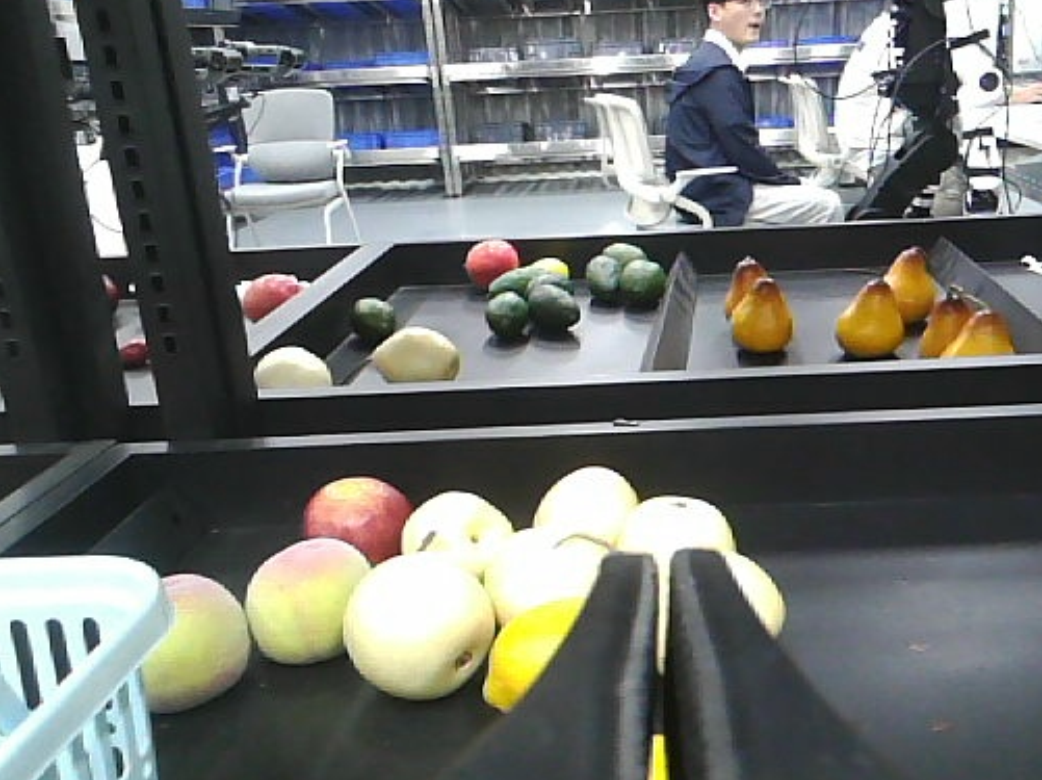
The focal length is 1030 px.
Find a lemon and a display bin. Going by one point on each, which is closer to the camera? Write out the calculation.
Lemon: at (531, 639), depth ≈ 56.8 cm
Display bin: at (1022, 600), depth ≈ 68.4 cm
Comparison: 56.8 < 68.4
Closer: lemon
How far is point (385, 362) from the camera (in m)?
1.092
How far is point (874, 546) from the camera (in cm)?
76.7
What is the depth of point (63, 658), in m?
0.477
